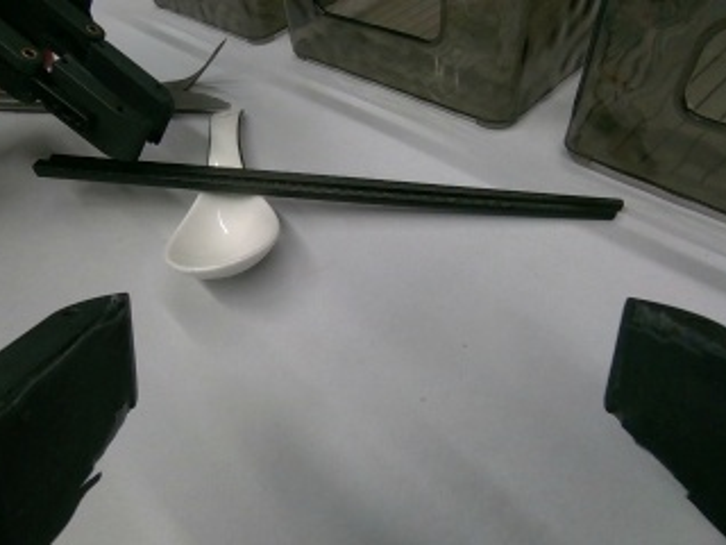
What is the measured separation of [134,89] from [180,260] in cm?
8.1

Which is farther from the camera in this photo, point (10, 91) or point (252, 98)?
point (252, 98)

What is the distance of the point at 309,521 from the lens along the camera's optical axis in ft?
0.416

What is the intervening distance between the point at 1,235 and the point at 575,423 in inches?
9.80

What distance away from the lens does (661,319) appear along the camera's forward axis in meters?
0.076

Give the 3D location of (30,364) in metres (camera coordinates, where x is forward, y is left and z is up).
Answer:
(0.058, 0.041, -0.012)

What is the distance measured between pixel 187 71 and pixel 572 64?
0.722ft

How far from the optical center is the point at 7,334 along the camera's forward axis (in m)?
0.178

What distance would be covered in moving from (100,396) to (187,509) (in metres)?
0.077

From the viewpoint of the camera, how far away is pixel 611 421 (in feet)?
0.450

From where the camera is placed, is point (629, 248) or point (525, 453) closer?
point (525, 453)

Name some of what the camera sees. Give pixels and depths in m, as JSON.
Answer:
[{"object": "spoon", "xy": [221, 237], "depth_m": 0.188}, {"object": "chopstick", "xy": [327, 189], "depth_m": 0.193}]

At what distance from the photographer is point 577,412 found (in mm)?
139

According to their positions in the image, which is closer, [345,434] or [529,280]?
[345,434]

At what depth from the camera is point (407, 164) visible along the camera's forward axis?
0.217 meters

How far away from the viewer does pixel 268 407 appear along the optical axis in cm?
14.9

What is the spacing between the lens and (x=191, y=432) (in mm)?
146

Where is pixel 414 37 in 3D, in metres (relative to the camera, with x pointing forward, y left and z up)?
(0.224, -0.022, 0.106)
